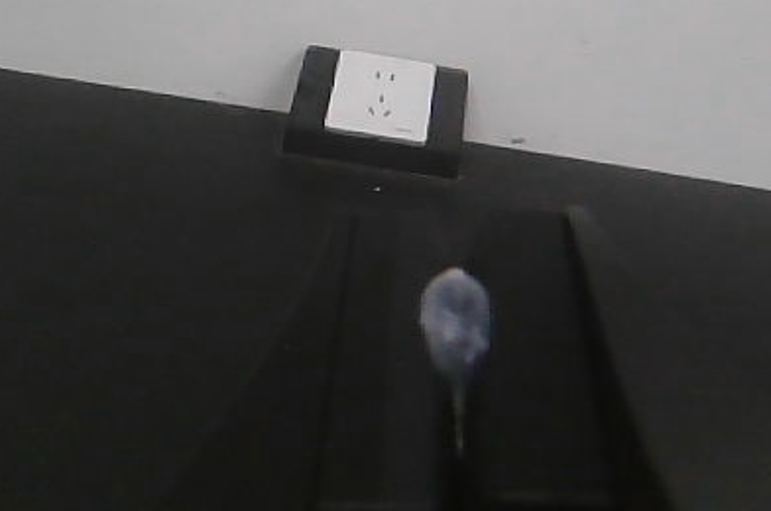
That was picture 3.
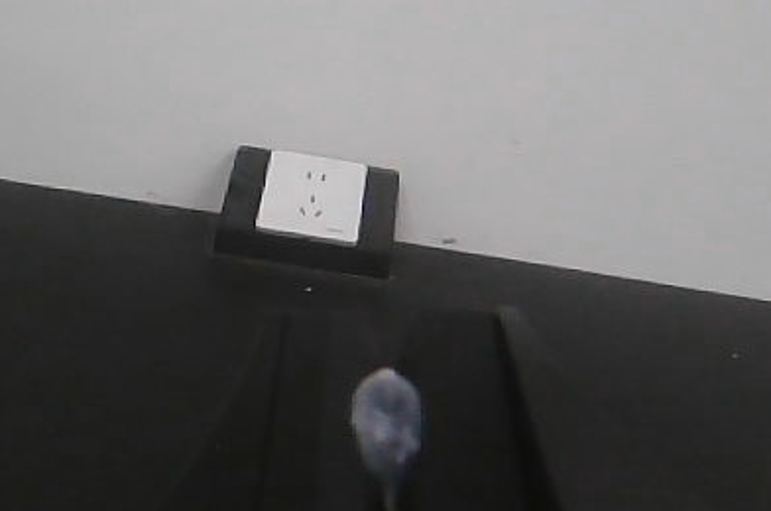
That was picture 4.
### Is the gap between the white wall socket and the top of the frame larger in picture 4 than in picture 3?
yes

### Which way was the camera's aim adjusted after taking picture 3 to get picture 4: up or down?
up

